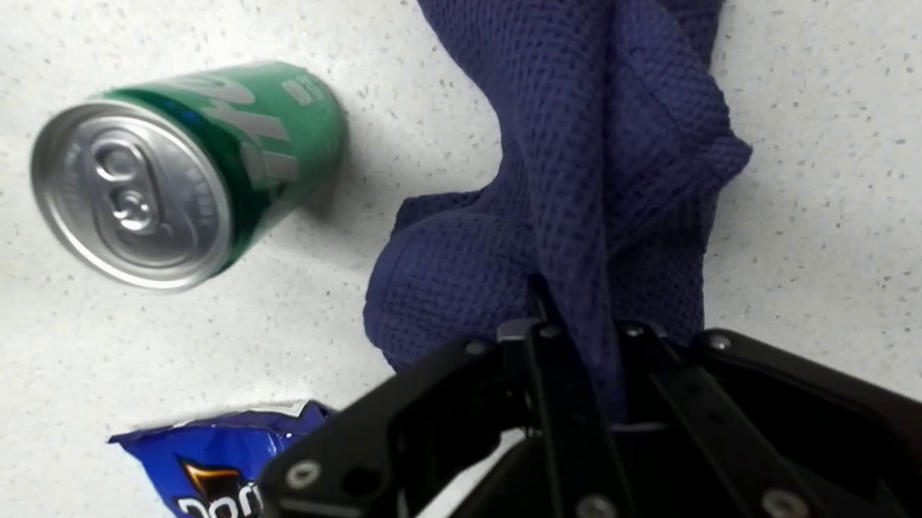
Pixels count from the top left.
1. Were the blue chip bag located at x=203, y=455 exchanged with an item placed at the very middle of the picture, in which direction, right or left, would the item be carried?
Left
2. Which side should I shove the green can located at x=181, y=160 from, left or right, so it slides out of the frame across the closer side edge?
Right
